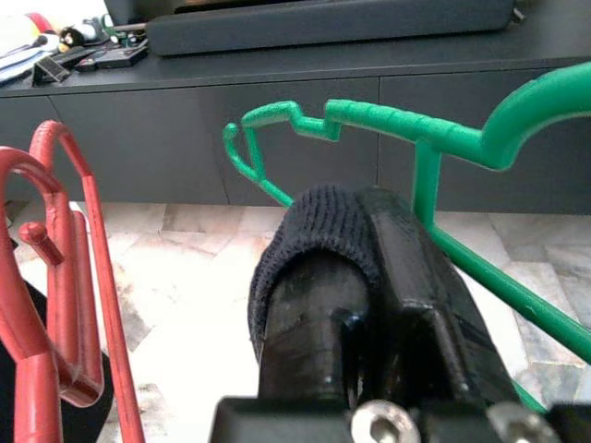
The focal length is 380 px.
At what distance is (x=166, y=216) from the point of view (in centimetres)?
133.1

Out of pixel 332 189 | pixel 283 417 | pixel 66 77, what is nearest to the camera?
pixel 283 417

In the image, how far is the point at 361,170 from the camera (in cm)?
81.3

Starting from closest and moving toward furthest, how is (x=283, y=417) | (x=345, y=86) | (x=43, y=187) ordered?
1. (x=283, y=417)
2. (x=43, y=187)
3. (x=345, y=86)

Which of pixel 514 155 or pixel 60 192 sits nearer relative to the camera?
pixel 514 155

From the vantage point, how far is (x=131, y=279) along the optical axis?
112.5 cm

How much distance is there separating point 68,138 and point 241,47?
0.71 metres

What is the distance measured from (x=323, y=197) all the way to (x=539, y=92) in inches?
1.62

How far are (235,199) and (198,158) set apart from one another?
0.14 m

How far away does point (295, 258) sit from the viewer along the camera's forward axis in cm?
6.4

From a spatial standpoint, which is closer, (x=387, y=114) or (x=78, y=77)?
(x=387, y=114)

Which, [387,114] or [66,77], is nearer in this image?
[387,114]

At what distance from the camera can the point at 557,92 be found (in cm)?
6.0

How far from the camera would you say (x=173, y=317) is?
1.00 metres

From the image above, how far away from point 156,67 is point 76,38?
43.0 centimetres

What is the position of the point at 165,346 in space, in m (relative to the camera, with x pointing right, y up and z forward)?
(-0.323, -0.318, 0.934)

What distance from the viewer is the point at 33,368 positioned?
100mm

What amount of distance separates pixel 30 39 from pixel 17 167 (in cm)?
124.1

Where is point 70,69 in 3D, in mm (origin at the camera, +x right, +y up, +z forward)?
(-566, 377, 941)

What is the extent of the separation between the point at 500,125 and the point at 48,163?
0.615 feet

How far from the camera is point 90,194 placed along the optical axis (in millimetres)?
235

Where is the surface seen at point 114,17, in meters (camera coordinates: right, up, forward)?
(-0.484, 0.538, 0.999)

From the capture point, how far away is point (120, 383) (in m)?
0.16
